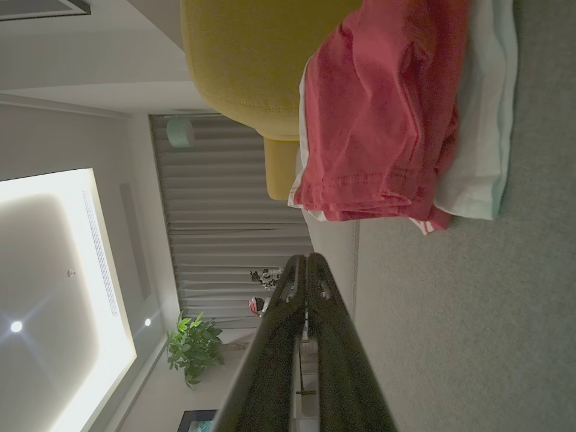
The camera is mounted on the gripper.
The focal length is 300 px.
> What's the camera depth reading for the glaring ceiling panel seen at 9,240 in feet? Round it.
The glaring ceiling panel seen at 9,240 sits about 7 ft away.
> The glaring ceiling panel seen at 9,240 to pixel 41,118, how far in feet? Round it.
It's about 3 ft.
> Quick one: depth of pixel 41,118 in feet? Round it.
8 ft or so.
